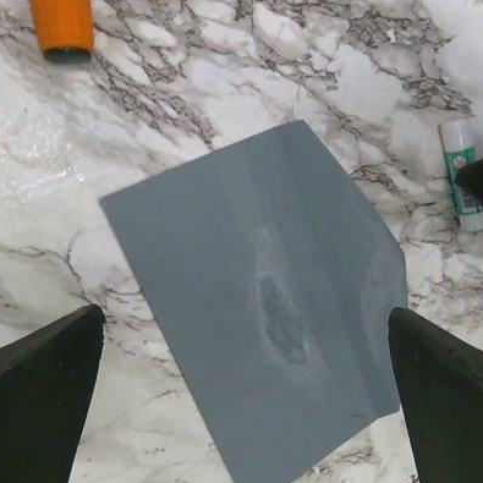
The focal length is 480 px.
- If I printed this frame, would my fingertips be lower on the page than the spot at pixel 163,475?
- No.
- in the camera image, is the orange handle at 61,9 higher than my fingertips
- Yes.
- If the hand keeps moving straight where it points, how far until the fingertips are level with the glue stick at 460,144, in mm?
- 209 mm or so.
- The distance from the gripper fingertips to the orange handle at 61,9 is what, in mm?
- 165 mm from the fingertips.
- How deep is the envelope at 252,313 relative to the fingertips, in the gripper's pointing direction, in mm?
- Around 82 mm forward.
